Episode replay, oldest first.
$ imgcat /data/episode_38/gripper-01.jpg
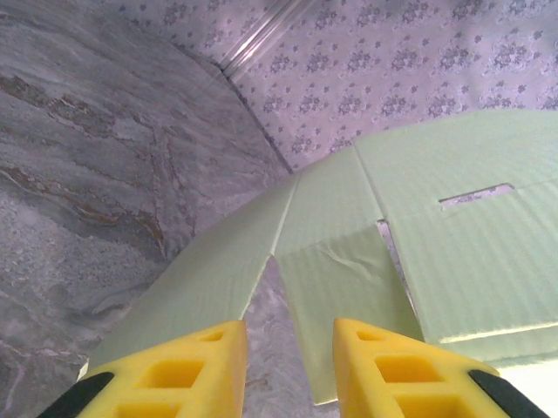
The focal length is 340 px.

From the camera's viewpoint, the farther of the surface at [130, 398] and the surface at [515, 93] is the surface at [515, 93].
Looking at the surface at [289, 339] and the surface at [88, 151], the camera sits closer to the surface at [88, 151].
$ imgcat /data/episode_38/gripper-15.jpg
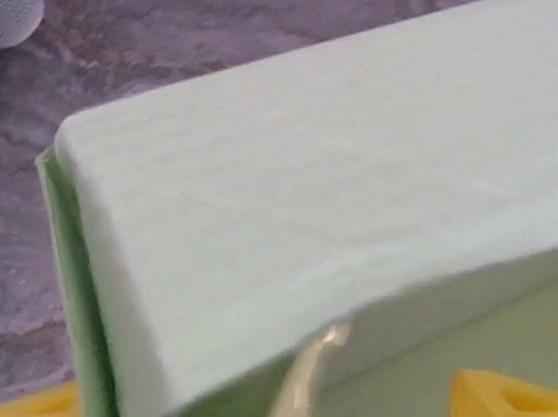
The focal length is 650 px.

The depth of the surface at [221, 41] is 15.1 inches.
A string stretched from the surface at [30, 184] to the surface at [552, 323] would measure 10.5 inches.
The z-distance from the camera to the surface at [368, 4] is 16.3 inches.
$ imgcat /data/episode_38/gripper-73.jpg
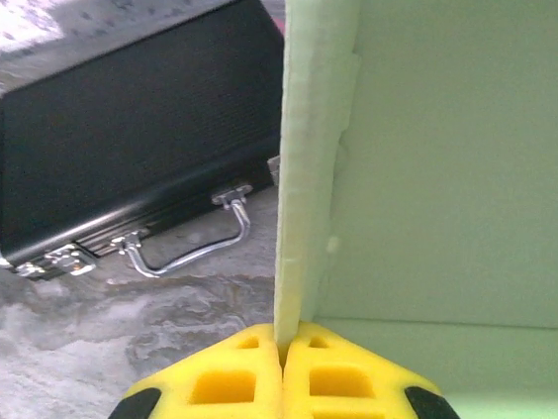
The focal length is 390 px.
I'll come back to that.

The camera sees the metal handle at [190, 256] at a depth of 13.0 inches.
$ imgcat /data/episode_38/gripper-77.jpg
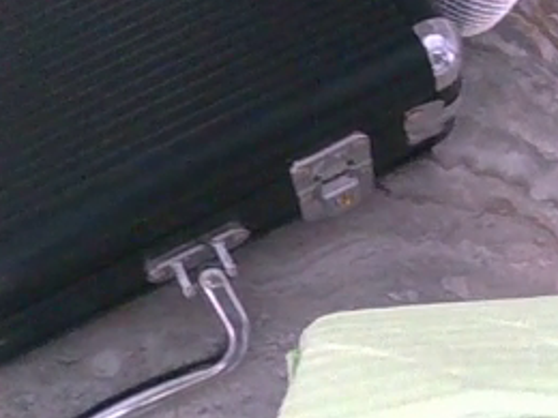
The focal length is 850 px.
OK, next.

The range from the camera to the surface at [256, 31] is 10.6 inches.
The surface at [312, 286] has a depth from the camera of 11.8 inches.
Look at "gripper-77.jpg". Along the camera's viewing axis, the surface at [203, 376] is 11.1 inches out.
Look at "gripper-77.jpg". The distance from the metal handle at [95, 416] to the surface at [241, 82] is 4.7 inches.
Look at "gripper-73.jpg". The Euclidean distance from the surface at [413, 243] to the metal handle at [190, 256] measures 9.3 inches.
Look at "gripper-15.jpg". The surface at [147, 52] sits 14.7 inches from the camera.
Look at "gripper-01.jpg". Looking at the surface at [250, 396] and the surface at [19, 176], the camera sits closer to the surface at [19, 176].
